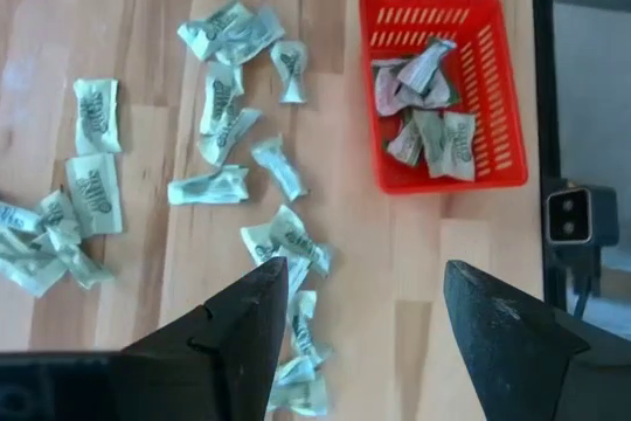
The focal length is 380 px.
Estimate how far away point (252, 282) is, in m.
0.089
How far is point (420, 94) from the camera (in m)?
0.306
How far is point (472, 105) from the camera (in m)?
0.325
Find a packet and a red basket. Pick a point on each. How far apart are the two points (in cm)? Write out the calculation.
Packet: at (97, 133), depth ≈ 29.1 cm
Red basket: at (401, 22), depth ≈ 30.3 cm
Offset across the image ≈ 25.4 cm
Depth offset = 30.3 - 29.1 = 1.2 cm
Straight-line distance = √(offset across the image² + depth offset²) = √(25.4² + 1.2²) = 25.4 cm
